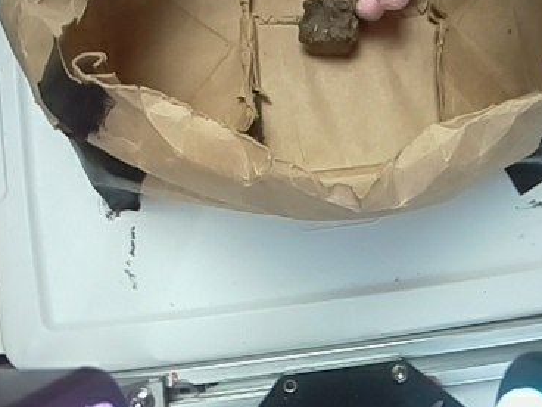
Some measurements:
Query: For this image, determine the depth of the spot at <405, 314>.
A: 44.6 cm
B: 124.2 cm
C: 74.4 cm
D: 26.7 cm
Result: D: 26.7 cm
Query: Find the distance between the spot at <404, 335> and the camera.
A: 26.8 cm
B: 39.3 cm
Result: A: 26.8 cm
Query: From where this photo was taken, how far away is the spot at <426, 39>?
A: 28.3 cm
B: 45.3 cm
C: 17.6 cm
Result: A: 28.3 cm
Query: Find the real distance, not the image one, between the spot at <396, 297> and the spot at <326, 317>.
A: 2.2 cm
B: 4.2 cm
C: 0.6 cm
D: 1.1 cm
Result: B: 4.2 cm
